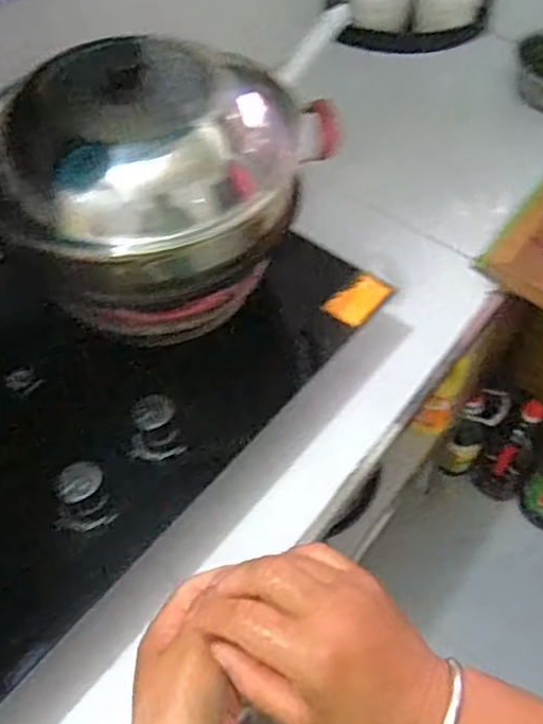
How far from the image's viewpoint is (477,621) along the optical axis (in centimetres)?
174.5

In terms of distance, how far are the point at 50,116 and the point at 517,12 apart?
43.56 inches

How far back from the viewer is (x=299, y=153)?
65.3 centimetres

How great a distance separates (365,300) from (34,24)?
74.1cm

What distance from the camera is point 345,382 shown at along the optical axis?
79.9cm

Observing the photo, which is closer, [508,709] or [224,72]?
[508,709]

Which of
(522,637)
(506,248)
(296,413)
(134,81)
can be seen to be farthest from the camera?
(522,637)

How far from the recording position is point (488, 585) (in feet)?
5.657

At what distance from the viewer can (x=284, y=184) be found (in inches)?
26.06

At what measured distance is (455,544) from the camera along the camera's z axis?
1716 mm

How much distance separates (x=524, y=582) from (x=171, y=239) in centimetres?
147.2

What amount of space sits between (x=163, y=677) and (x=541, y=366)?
130.3 cm

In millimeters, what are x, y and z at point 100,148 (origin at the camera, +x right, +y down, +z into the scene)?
(-161, -202, 646)

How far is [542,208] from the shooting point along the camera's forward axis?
95.3 centimetres

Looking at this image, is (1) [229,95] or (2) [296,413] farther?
(2) [296,413]

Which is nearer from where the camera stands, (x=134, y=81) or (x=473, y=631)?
(x=134, y=81)

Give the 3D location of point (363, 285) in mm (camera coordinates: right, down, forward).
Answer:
(112, -92, 804)

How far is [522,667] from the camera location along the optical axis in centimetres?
172.7

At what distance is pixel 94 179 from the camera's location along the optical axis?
645 mm

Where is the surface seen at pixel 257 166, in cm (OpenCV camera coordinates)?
(-1.3, -18.7, 64.4)

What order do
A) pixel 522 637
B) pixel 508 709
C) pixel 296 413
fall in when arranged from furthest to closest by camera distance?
pixel 522 637
pixel 296 413
pixel 508 709

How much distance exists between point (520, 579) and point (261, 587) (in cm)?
158.3

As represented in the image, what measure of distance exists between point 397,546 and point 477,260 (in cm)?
98.2
